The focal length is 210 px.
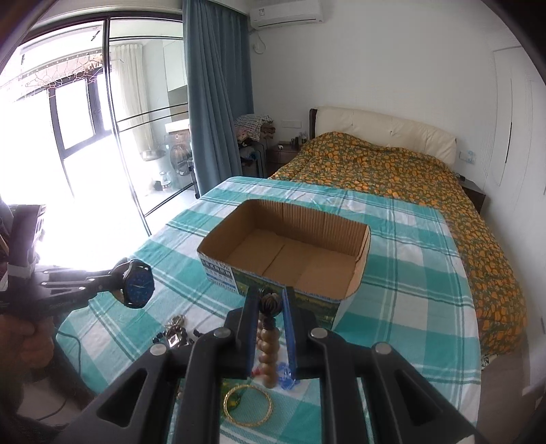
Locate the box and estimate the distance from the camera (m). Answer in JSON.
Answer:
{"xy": [290, 253], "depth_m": 0.471}

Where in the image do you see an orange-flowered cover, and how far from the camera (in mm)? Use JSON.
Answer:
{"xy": [392, 178], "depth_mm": 1517}

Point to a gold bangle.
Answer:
(247, 406)

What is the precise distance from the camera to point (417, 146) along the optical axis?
165.3 cm

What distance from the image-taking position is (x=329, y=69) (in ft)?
5.682

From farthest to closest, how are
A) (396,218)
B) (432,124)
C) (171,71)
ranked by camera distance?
1. (171,71)
2. (432,124)
3. (396,218)

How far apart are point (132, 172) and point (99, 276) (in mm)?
3078

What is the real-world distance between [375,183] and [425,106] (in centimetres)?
131.8

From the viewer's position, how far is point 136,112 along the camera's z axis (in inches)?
87.36

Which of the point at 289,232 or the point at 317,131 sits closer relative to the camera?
the point at 289,232

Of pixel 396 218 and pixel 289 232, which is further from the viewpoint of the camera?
pixel 396 218

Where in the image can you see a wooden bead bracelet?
(268, 348)

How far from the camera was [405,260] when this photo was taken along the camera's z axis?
16.47 inches

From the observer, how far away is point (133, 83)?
6.296ft

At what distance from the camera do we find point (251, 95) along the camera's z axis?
2.311 metres

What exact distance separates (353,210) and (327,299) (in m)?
0.413

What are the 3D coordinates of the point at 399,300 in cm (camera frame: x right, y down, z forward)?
(25.4, 12.4, 33.9)

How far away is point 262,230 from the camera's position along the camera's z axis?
0.543 meters

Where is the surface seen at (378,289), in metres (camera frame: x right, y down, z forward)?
(0.218, 0.106, 0.367)

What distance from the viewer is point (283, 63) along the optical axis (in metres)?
1.889

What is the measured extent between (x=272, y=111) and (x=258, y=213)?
2407mm
